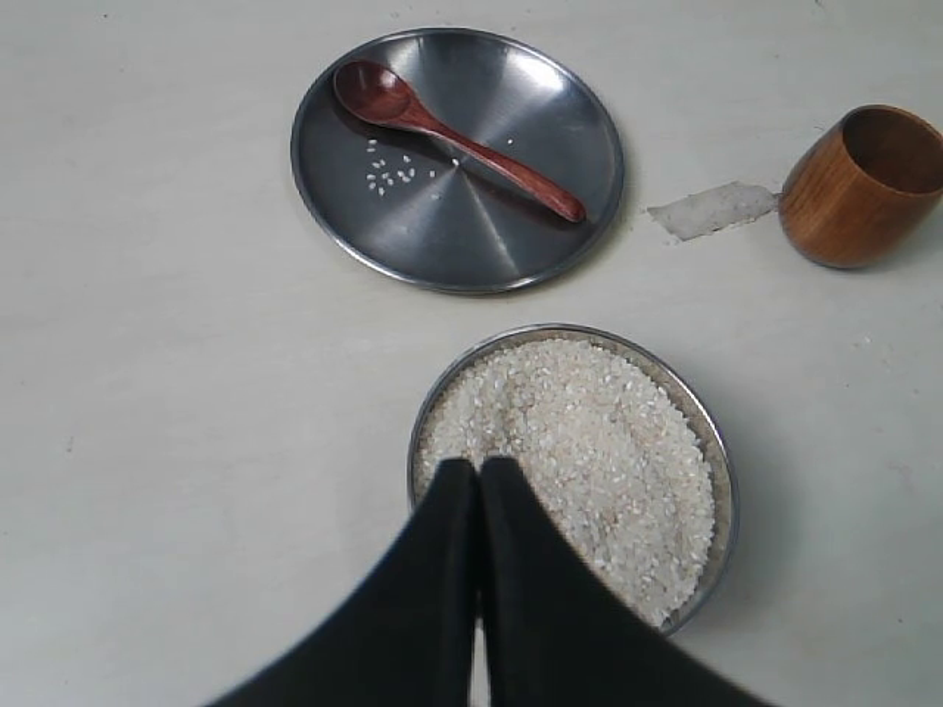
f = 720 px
My fingers reach the spoon at pixel (372, 92) once I move 0.062 metres left, 0.046 metres up and 0.375 metres forward.
Measured sideways from the fingers, the position of the steel bowl at pixel (653, 367) is 0.083 metres right.
The lateral move that lines the hand up with the cup at pixel (859, 192) is 0.210 metres right.
The axial distance from the jaws to the cup at pixel (859, 192) is 0.296 metres.
The steel bowl at pixel (653, 367) sits 0.333 metres from the camera.
